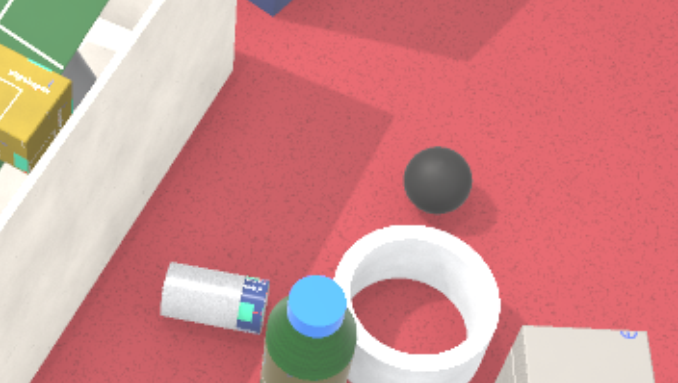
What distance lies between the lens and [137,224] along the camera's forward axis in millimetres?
827

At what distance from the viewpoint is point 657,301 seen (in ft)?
2.743

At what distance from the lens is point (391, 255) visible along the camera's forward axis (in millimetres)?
799

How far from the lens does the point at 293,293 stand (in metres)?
0.684

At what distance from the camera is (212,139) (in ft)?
2.850

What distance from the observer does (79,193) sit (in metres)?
0.708
